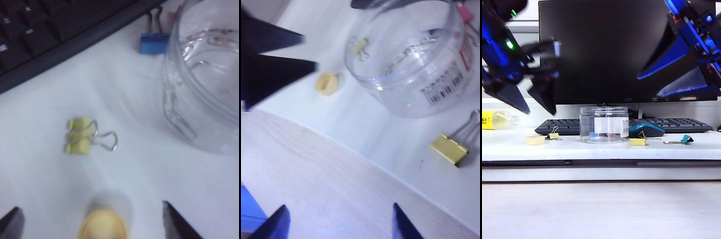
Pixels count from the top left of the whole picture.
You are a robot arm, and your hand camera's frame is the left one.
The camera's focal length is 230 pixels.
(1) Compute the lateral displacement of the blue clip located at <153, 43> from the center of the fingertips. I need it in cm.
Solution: right: 4.1 cm
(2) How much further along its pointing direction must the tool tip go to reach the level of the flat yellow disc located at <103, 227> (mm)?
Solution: 33 mm
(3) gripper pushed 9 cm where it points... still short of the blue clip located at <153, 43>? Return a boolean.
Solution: true
